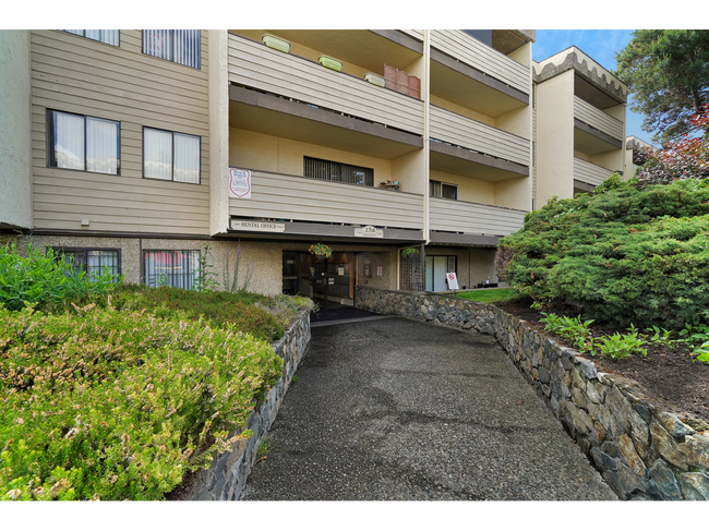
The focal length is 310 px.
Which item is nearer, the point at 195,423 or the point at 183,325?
the point at 195,423

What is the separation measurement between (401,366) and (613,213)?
4898 mm

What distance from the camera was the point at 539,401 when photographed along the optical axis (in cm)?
446

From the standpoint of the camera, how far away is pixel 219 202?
8188 millimetres

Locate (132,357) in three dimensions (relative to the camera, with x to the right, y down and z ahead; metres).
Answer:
(-1.85, 0.77, 2.58)

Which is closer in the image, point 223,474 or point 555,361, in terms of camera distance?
point 223,474

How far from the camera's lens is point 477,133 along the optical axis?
12.1m

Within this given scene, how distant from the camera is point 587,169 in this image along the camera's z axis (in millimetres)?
14891

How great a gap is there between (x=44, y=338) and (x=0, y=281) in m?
1.69

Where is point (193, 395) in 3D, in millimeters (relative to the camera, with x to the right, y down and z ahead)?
(-1061, 856, 2037)

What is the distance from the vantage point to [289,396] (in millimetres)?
4727

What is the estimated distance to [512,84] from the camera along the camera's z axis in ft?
42.8

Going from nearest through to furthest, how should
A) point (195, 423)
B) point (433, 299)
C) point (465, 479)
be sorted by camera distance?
point (195, 423)
point (465, 479)
point (433, 299)

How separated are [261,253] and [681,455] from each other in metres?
9.75

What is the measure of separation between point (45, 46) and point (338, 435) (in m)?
10.8

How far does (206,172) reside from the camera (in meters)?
9.10

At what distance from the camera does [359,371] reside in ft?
19.0

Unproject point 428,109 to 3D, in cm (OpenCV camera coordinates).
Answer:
(260, -550, 1090)

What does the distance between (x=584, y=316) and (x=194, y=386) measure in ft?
18.3

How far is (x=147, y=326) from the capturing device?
10.4 feet

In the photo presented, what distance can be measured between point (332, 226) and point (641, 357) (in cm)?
737

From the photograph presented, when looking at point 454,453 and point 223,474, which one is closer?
point 223,474

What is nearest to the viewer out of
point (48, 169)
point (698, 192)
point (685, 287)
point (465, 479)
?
point (465, 479)
